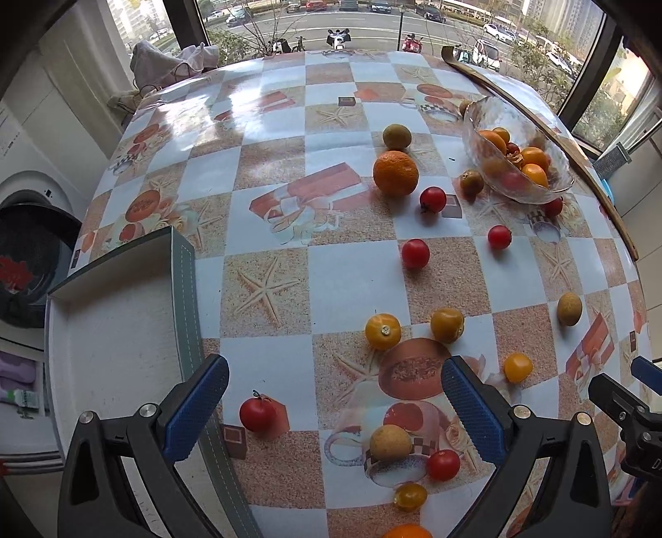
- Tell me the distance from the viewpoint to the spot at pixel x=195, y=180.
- ~21.4 cm
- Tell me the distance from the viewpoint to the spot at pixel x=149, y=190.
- ~21.6 cm
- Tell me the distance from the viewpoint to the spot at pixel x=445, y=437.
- ~13.7 cm
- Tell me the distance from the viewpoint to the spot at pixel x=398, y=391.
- ~15.0 cm
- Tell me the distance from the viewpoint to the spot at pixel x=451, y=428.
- ~13.9 cm
